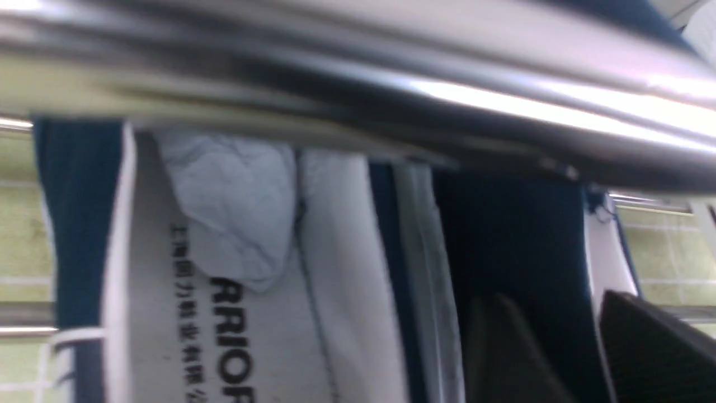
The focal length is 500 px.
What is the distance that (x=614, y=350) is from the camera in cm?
10.8

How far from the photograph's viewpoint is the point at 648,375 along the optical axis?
97 millimetres

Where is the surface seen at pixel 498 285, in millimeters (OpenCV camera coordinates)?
(35, 20, 129)

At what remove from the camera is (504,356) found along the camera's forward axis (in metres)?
0.088

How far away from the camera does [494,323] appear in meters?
0.099

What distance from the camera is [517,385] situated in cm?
8.1

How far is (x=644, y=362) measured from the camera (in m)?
0.098

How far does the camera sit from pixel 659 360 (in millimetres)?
94

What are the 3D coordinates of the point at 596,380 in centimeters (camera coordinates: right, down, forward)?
(5.0, 3.6, 10.7)

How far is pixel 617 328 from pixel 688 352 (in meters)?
0.017

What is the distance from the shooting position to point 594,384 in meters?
0.107

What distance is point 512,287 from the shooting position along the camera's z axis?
126mm

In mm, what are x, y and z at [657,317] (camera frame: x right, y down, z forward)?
(60, 22, 102)
